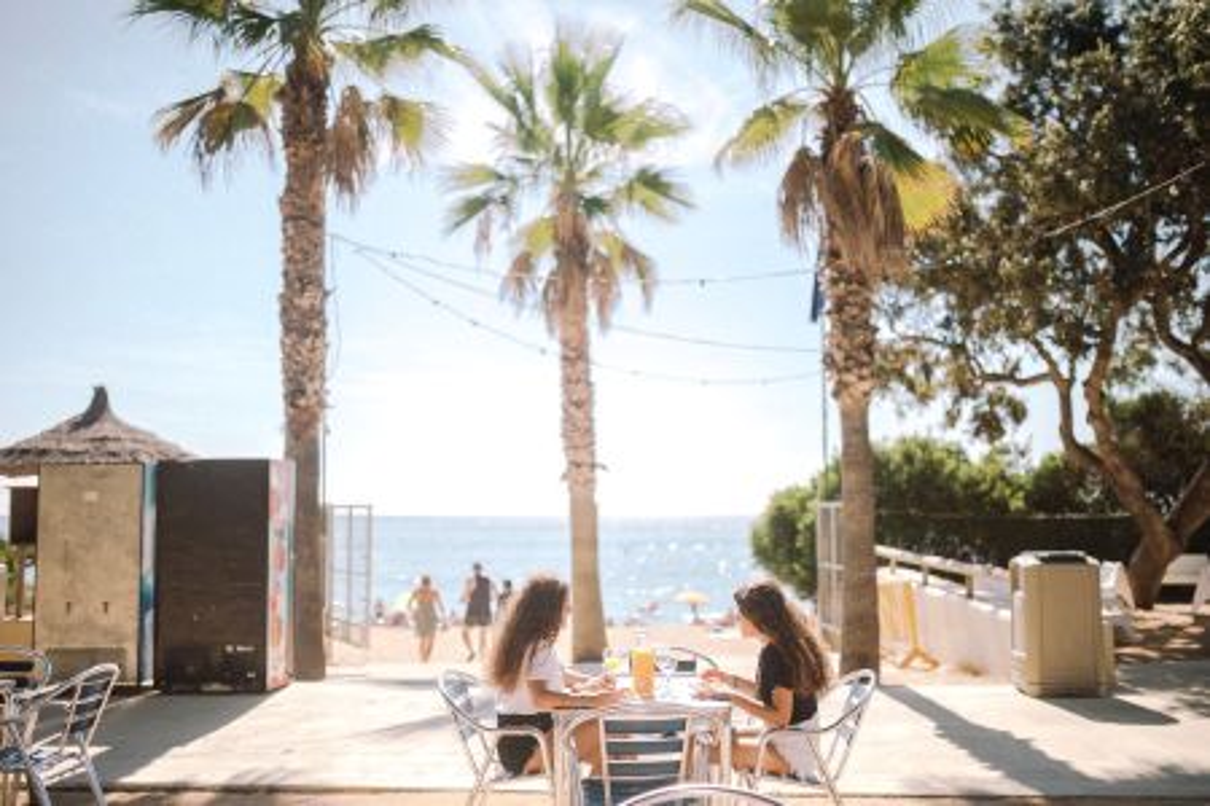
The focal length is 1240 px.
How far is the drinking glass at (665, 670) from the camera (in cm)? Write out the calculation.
Opposite edges: (667, 648), (667, 697)
Actual size: about 25.6 cm
Size in pixels = 697 - 648 = 49 px
Depth = focal length * actual size / size in pixels = 1240 * 25.6 / 49 = 647.8 cm
